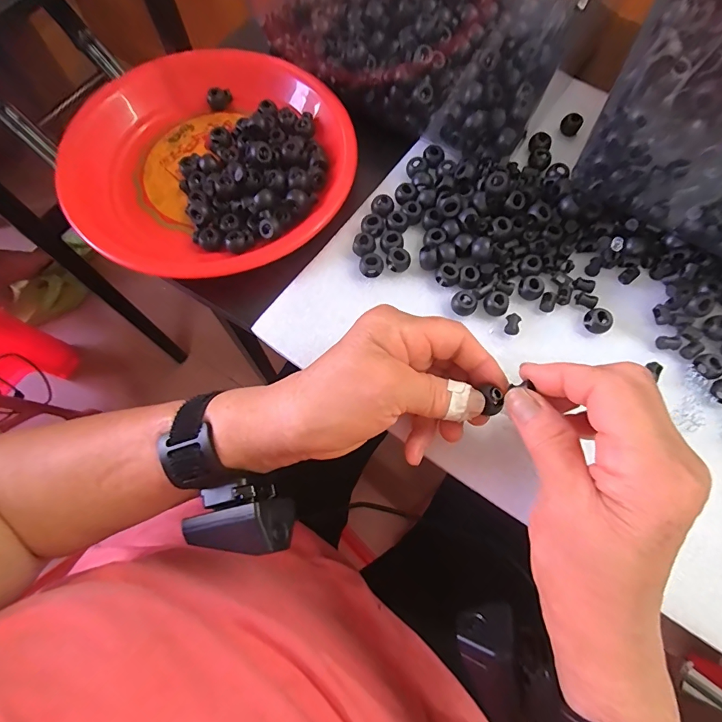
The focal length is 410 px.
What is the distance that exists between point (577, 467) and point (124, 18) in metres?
1.74

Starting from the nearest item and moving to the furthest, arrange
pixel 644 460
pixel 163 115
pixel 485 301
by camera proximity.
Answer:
1. pixel 644 460
2. pixel 485 301
3. pixel 163 115

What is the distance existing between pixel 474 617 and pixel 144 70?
0.48 metres

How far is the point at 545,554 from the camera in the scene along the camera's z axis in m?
0.18

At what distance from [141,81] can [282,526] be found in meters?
0.38

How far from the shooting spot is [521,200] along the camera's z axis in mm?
308

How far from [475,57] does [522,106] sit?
51 millimetres

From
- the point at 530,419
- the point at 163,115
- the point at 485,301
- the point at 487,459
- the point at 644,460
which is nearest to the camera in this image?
the point at 644,460

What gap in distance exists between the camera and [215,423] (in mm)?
227

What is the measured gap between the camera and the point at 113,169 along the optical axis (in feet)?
1.12

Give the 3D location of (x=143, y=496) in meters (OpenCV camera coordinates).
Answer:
(-0.130, 0.081, 0.246)

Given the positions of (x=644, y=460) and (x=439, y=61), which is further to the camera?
(x=439, y=61)

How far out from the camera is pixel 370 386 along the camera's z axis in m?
0.20

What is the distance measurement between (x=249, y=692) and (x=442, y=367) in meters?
0.20

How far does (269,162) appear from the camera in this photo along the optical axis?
33.0cm

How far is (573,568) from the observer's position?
0.17 meters

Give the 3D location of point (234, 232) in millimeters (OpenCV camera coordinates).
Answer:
(-96, -97, 312)

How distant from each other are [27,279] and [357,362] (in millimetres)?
1240

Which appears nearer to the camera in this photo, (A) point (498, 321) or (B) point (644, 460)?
(B) point (644, 460)

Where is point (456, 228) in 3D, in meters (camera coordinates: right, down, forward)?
(0.072, -0.100, 0.310)

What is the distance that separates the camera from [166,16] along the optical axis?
24.00 inches

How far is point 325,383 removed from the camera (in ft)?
0.69

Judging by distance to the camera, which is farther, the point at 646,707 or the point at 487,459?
the point at 487,459
